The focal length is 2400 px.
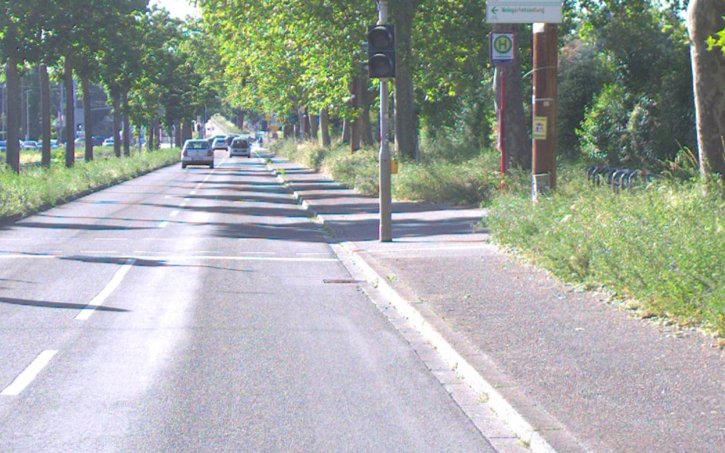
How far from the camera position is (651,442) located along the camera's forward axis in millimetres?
11187

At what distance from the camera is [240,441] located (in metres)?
11.9

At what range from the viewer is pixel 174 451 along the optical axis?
11.5m

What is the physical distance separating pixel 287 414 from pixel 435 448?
58.2 inches

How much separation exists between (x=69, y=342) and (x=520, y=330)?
3235 millimetres

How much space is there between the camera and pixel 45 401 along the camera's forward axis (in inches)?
532

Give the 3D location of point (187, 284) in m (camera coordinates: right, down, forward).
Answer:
(-1.73, 0.57, 23.71)

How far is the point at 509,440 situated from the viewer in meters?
12.1

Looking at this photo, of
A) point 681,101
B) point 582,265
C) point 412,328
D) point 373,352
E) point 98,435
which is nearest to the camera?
point 98,435

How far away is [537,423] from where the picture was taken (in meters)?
12.4

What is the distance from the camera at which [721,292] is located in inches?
676

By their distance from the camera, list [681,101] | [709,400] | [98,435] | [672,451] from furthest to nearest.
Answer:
[681,101] → [709,400] → [98,435] → [672,451]

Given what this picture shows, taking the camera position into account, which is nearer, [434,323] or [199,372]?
[199,372]

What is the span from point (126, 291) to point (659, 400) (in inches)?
404

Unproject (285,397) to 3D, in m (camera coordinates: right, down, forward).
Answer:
(-0.44, 0.98, 13.85)

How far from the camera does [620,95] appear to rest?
6952 centimetres

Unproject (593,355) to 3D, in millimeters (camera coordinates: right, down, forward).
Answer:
(1466, 813, 15303)

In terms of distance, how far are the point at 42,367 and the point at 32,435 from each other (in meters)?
3.32

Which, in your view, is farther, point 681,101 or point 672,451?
point 681,101

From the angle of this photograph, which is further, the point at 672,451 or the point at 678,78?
the point at 678,78

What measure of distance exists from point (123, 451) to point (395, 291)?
463 inches

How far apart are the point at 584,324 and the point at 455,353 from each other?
4.36 ft

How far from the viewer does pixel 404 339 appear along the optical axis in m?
17.8
